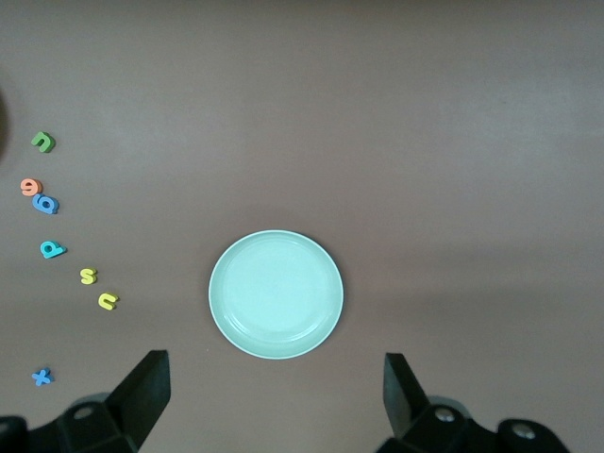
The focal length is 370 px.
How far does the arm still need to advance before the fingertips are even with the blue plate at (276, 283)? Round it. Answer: about 39 centimetres
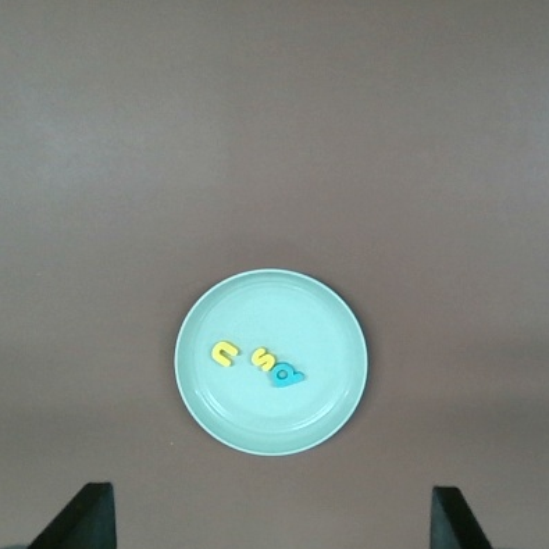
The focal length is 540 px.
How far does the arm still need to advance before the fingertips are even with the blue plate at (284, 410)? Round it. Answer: about 41 centimetres
